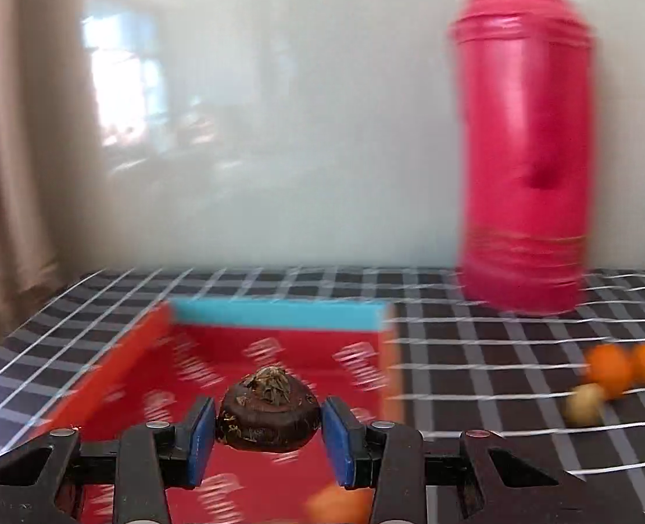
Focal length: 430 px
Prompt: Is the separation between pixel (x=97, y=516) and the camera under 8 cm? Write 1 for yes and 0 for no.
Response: 0

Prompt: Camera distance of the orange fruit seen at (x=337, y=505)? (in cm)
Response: about 16.5 cm

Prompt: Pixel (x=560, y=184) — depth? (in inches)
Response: about 13.7 in

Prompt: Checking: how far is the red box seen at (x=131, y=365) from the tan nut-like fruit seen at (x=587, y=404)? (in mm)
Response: about 299 mm

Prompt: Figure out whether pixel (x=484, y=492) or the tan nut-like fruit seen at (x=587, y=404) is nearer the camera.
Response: pixel (x=484, y=492)

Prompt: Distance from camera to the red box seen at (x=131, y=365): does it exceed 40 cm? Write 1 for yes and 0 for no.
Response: 0

